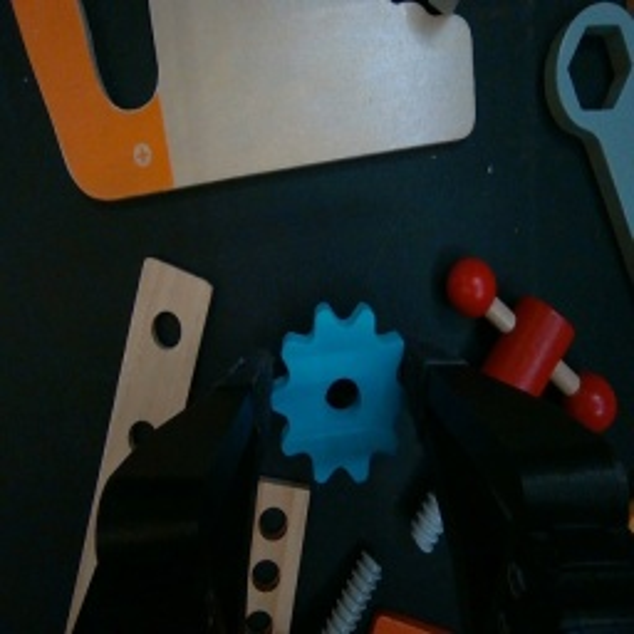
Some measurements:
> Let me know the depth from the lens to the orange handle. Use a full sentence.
The depth of the orange handle is 5.9 inches.
